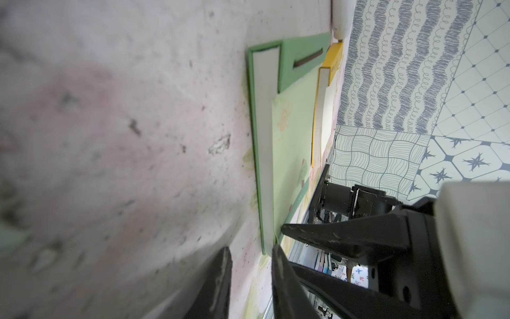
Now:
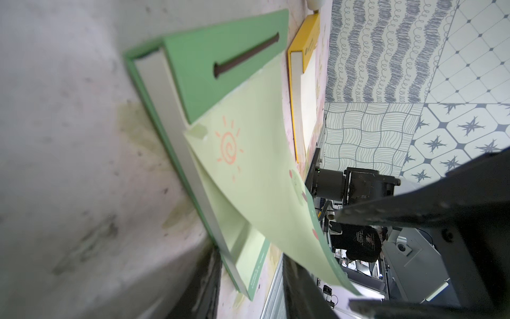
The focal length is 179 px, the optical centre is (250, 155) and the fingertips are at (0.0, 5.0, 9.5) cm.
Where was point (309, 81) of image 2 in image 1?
[331, 95]
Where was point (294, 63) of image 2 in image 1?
[322, 77]
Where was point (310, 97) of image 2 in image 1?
[329, 110]
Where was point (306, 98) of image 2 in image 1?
[326, 110]
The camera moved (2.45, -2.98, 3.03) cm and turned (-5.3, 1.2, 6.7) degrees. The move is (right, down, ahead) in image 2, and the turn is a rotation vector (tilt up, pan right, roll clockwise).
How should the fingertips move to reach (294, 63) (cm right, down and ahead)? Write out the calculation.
Match in image 1: (322, 77)
Lens distortion: small
Without the rotation = (322, 77) rotated by (5.3, -1.2, -6.7) degrees = (310, 49)
Shift in x = 310 - 294 = 16 px
Pixels from centre = 310 - 250 = 60 px
Depth = (focal length * move right - pixels from centre * move ahead) / shift = (179 * 2.45 - 60 * 3.03) / 16 = (438.55 - 181.8) / 16 = 256.75 / 16 = 16.0 cm
Right of the camera ~ 4.0 cm
Down from the camera ~ -7.7 cm
Offset = (right, down, depth) - fingertips = (4.0, -7.7, 16.0) - (0.0, 5.0, 9.5) = (4.0, -12.7, 6.5) cm
Between the fingers? no
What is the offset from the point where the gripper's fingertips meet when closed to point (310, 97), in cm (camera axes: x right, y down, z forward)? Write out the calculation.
Match in image 1: (329, 110)
Lens distortion: small, but non-square pixels can throw off triangulation
Estimated depth ~ 22.6 cm
Right of the camera ~ 7.5 cm
Down from the camera ~ -6.9 cm
Offset = (right, down, depth) - fingertips = (7.5, -6.9, 22.6) - (0.0, 5.0, 9.5) = (7.5, -11.9, 13.1) cm
Between the fingers? no
